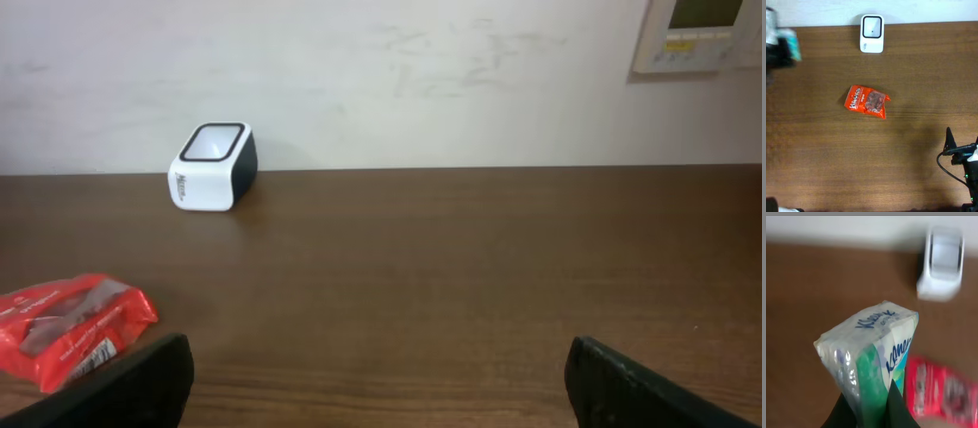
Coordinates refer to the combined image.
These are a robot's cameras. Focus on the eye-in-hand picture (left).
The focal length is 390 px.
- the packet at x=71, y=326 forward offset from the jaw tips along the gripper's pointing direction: 15cm
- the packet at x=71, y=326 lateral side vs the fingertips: left
